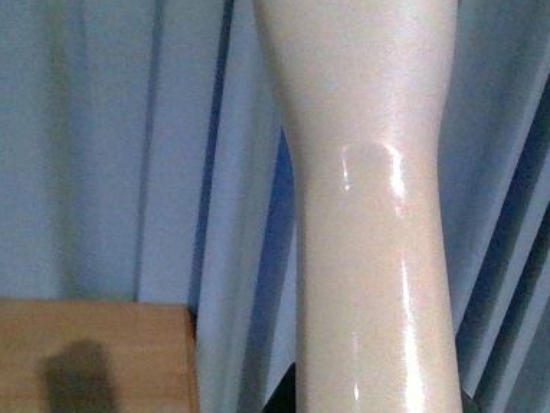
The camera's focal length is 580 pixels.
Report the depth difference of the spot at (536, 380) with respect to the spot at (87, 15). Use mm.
289

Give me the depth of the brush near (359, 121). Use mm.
88

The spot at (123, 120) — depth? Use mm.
719

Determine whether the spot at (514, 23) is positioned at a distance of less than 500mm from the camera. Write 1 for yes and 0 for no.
0

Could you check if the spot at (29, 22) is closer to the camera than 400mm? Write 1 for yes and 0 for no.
0

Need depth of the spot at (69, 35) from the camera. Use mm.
675

